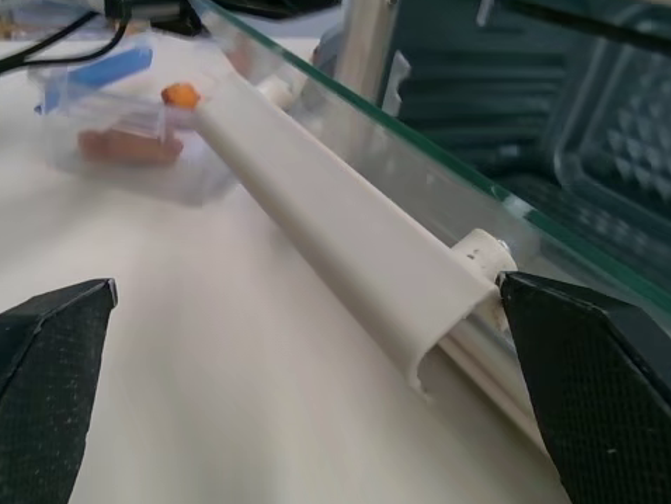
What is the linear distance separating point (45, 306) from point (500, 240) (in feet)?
0.281

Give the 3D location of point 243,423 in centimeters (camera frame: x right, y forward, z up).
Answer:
(-3.9, 22.9, -7.2)

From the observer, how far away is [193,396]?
237mm

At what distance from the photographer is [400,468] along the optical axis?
223mm

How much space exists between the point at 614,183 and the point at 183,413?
315 mm

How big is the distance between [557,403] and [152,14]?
27.3 cm

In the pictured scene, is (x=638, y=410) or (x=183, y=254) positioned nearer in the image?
(x=638, y=410)

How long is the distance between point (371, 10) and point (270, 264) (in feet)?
0.488

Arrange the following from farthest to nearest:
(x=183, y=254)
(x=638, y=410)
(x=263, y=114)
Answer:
(x=183, y=254), (x=263, y=114), (x=638, y=410)

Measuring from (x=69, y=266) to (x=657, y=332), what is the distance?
0.948 feet

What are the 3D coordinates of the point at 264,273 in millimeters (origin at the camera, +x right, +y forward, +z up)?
(-42, 320, -12)

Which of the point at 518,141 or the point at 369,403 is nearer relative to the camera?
the point at 369,403

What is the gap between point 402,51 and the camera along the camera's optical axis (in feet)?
0.975

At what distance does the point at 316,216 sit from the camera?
126mm

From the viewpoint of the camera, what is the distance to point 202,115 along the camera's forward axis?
0.550ft

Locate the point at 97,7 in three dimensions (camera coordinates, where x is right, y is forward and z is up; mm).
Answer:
(-136, 304, 140)

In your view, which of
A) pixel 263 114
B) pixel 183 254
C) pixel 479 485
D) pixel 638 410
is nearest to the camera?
pixel 638 410

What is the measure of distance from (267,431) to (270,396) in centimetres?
1.9

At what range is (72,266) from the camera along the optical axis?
29.4 centimetres

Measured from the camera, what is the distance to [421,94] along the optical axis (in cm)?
32.4

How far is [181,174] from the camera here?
0.377 m

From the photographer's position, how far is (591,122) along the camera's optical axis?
384 mm

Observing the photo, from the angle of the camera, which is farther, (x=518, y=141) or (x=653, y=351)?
(x=518, y=141)
